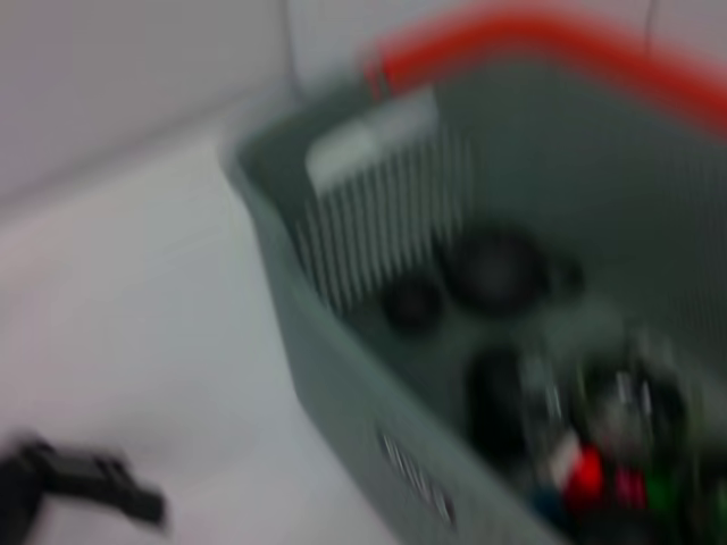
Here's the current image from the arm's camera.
What is the depth value of pixel (x=280, y=126)?

About 40 centimeters

how far is it pixel (x=75, y=371) to pixel (x=582, y=298)

About 41 centimeters

Pixel (x=356, y=246) nearer to the lens than pixel (x=667, y=75)? Answer yes or no.

No

Determine whether pixel (x=2, y=274) or pixel (x=610, y=249) is closer to the camera.

Pixel (x=610, y=249)

If I drew a straight line from pixel (x=280, y=126) to pixel (x=356, y=246), how long would it be?

About 13 centimeters

What distance separates pixel (x=582, y=298) from the camera?

About 56 centimeters

Report the depth value at pixel (x=75, y=371).

About 54 centimeters

